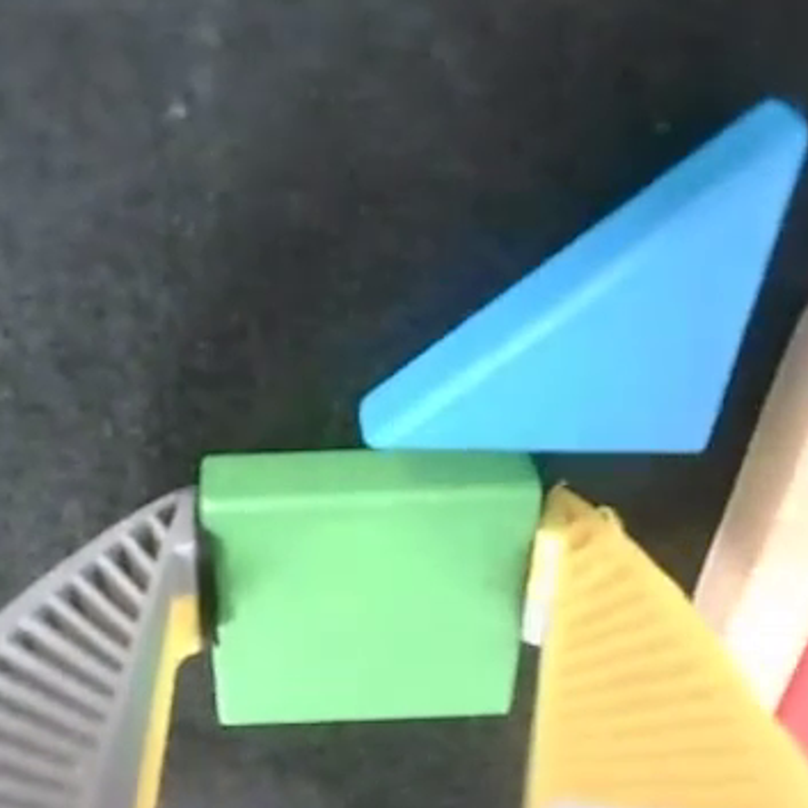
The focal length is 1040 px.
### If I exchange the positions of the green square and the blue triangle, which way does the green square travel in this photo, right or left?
Right

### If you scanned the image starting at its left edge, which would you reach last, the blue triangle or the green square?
The blue triangle

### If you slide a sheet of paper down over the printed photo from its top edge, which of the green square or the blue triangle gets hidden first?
The blue triangle

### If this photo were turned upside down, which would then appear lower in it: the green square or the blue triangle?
The blue triangle

